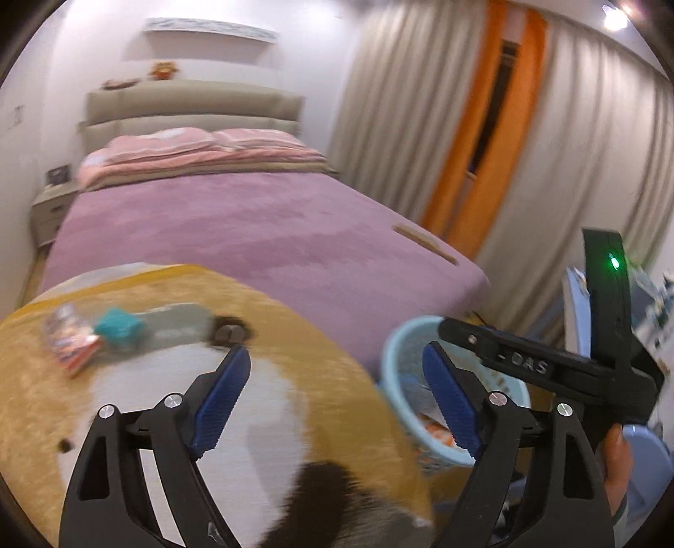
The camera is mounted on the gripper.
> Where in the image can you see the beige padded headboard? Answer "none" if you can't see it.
190,106
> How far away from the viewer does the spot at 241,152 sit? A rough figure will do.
1.39 m
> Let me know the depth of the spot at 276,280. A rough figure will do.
0.67 m
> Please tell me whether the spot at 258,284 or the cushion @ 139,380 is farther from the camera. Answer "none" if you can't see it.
the spot at 258,284
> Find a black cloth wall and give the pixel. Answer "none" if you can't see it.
none
